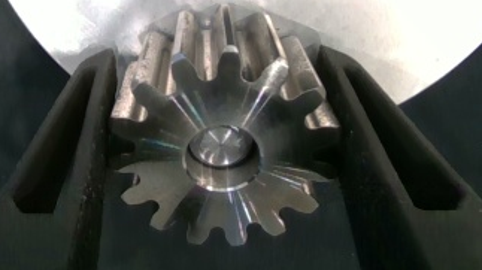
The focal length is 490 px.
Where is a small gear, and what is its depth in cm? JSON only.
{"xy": [224, 117], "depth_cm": 9.9}
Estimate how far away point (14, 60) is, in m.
0.139
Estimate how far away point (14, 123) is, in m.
0.149
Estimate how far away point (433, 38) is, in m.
0.121
